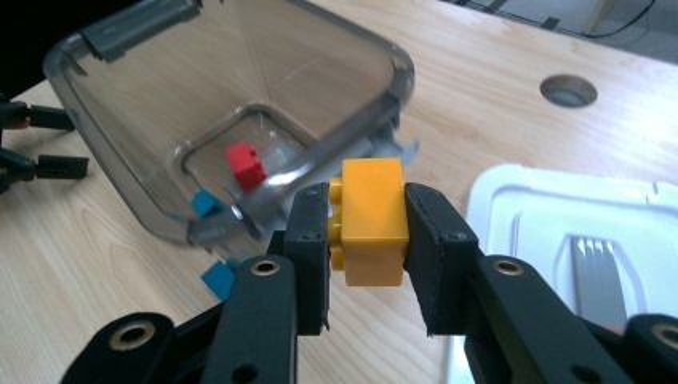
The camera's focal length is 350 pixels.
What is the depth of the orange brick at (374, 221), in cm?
9.2
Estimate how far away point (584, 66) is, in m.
0.352
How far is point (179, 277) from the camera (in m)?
0.278
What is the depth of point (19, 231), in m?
0.326
